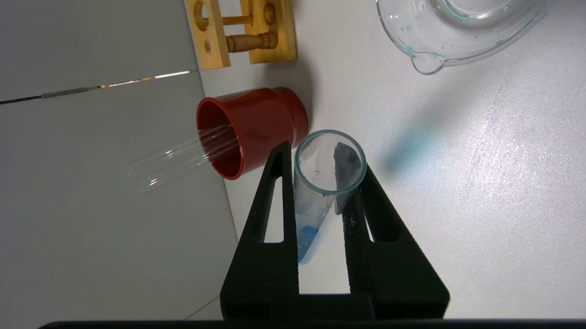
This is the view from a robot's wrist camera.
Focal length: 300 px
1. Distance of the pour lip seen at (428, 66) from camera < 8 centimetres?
no
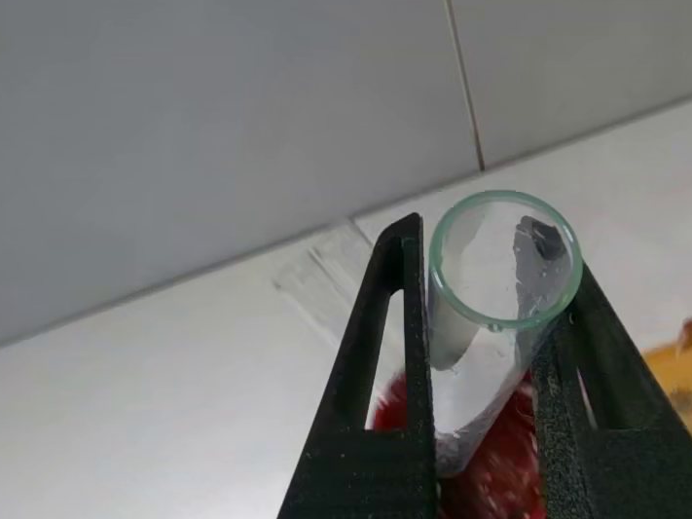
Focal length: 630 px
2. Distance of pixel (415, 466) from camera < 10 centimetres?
yes
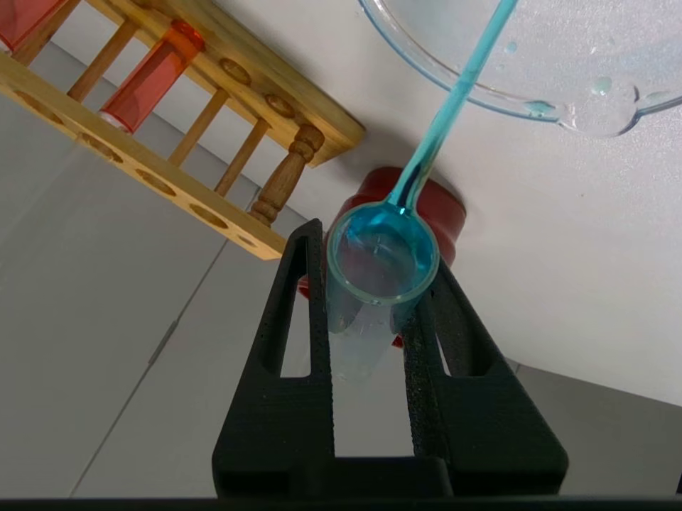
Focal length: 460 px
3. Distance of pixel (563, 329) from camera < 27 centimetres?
no
